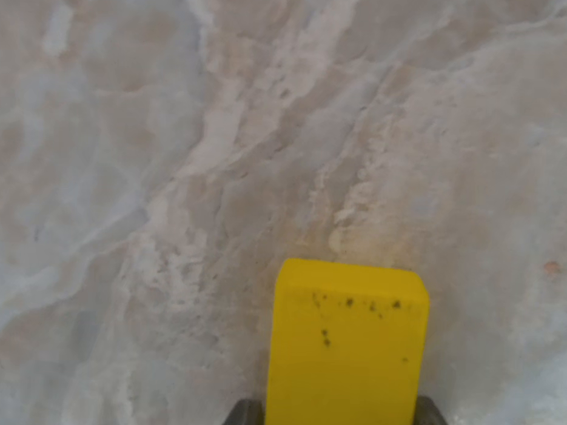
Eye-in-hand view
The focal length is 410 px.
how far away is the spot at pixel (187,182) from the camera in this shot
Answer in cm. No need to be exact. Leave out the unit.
10
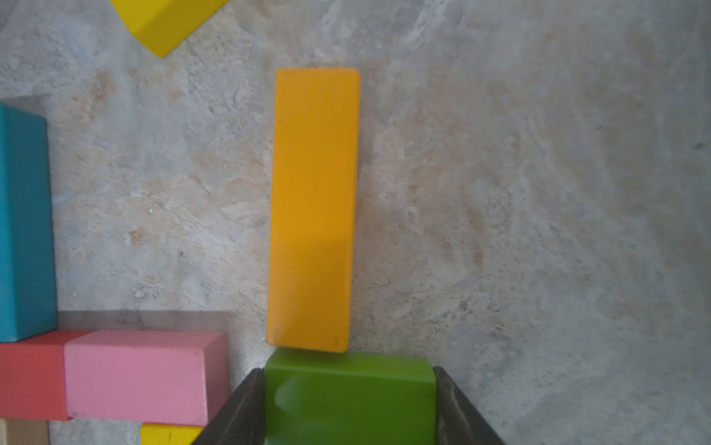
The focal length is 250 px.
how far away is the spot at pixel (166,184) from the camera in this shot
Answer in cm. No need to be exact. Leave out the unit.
11
